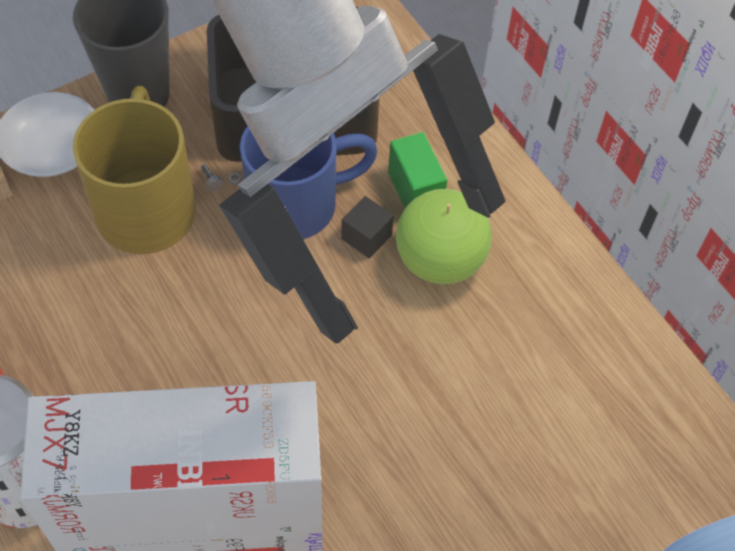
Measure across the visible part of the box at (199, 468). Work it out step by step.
Physical span ~ 16.4 cm
Opposite edges: (22, 473), (320, 465)
Apparent span = sqrt((320 - 22)**2 + (473 - 465)**2) = 298 px
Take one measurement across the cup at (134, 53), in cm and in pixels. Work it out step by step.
Physical span ~ 6.6 cm
Opposite edges: (86, 53), (168, 53)
Apparent span = 168 - 86 = 82 px
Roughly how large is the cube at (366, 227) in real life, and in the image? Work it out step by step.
Physical span ~ 4.1 cm
Opposite edges: (352, 247), (381, 206)
Apparent span = sqrt((381 - 352)**2 + (247 - 206)**2) = 50 px
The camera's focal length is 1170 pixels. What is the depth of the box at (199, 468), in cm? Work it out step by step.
Depth = focal length * physical span / apparent span = 1170 * 16.4 / 298 = 64.4 cm
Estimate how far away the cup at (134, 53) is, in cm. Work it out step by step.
Depth = focal length * physical span / apparent span = 1170 * 6.6 / 82 = 94.2 cm
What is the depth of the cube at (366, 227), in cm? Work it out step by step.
Depth = focal length * physical span / apparent span = 1170 * 4.1 / 50 = 95.9 cm
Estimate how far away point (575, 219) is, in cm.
97.5
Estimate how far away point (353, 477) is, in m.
0.857
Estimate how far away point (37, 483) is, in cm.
64.4
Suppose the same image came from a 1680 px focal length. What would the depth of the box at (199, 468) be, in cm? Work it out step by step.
Depth = focal length * physical span / apparent span = 1680 * 16.4 / 298 = 92.5 cm
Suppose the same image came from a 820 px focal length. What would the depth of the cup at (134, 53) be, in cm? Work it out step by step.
Depth = focal length * physical span / apparent span = 820 * 6.6 / 82 = 66.0 cm
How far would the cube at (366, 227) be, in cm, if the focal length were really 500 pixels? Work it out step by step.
Depth = focal length * physical span / apparent span = 500 * 4.1 / 50 = 41.0 cm
